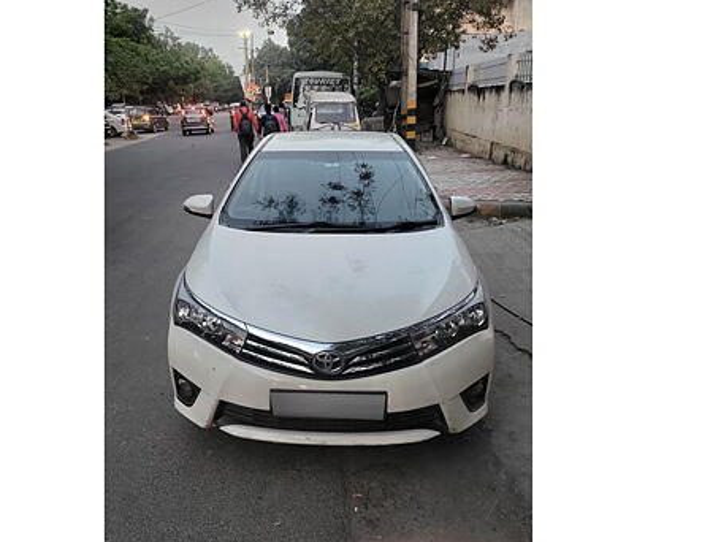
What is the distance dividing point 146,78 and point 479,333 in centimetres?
3769

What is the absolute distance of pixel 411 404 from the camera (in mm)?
2120

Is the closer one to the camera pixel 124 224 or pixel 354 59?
pixel 124 224

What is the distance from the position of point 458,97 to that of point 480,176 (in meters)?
5.64

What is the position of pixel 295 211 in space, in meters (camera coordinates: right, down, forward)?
(-0.35, -0.32, 2.99)

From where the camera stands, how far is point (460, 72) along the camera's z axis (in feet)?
49.4

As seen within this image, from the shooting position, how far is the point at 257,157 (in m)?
3.54

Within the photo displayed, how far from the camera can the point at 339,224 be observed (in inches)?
114

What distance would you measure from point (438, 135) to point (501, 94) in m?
5.47

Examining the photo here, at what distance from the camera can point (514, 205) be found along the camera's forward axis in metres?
7.47

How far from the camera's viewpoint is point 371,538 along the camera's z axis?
2.01 m

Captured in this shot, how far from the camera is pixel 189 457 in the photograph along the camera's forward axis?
2.38 meters

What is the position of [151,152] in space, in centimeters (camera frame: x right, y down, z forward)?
(-664, -375, 1743)

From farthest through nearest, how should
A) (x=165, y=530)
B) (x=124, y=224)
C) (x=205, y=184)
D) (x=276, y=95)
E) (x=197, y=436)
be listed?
(x=276, y=95), (x=205, y=184), (x=124, y=224), (x=197, y=436), (x=165, y=530)

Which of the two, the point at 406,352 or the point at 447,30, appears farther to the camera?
the point at 447,30

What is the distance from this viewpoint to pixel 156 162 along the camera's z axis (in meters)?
14.6

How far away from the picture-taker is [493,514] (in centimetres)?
216

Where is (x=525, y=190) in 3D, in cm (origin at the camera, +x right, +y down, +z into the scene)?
(246, -119, 863)

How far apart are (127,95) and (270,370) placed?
42.5 meters

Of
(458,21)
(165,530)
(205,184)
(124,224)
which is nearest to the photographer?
(165,530)

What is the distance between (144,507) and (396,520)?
38.6 inches

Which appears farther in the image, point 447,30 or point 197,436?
point 447,30

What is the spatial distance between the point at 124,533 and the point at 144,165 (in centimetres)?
1340
